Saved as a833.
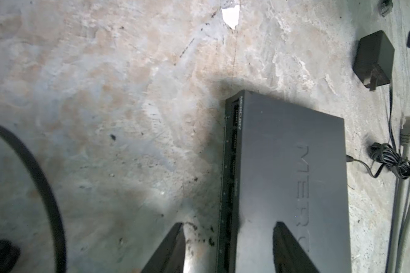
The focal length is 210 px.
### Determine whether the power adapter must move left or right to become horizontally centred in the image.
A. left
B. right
A

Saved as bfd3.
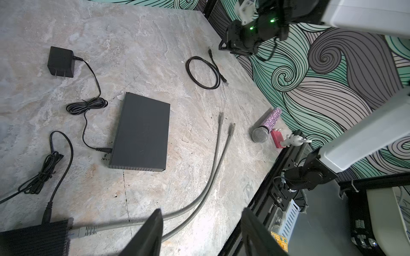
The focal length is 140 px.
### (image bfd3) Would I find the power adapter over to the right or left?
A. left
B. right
A

